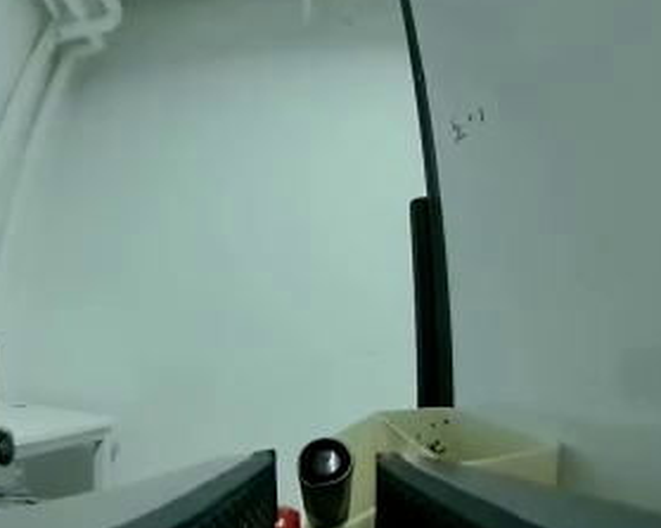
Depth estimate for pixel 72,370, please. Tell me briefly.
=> Depth: 1.5 m.
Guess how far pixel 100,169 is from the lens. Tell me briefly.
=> Approximately 1.8 m.
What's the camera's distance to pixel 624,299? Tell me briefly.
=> Around 0.1 m.
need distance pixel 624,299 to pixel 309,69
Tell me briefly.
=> ~2.2 m
